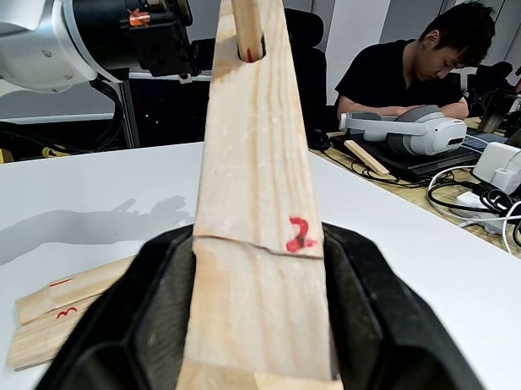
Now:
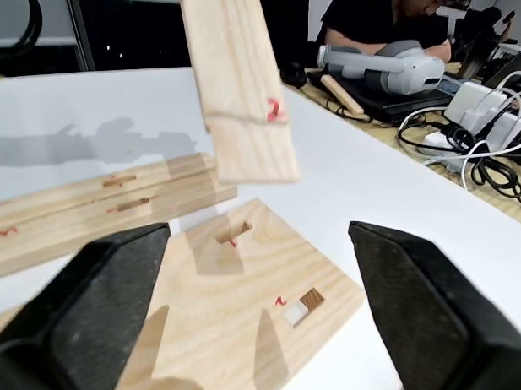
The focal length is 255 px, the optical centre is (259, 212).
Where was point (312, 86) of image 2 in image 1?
[336, 149]
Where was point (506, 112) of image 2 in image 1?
out of view
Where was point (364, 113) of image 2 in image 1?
[390, 174]
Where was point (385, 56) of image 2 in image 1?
[406, 122]
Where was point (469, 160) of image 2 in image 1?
[508, 222]
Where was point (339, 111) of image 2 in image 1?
[364, 172]
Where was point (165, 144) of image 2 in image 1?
hidden
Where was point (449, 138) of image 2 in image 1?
[483, 199]
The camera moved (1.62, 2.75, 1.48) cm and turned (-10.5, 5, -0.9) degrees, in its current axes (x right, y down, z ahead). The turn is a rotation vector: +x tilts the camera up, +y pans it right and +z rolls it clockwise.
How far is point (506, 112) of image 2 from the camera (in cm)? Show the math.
In image 1: out of view, so can't triangulate
Depth ≈ 42.6 cm
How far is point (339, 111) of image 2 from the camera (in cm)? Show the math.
In image 1: (364, 172)
Lens distortion: small
Without the rotation = (364, 172) rotated by (10.5, -5, 0.9) degrees = (344, 126)
Parallax in y = 126 - 111 = 15 px
Pixels from centre = 126 - 212 = -86 px
Depth = (focal length × move down - pixels from centre × move ahead) / parallax = (255 × 2.75 - (-86) × 1.48) / 15 = (701.25 - (-127.28)) / 15 = 828.53 / 15 = 55.2 cm
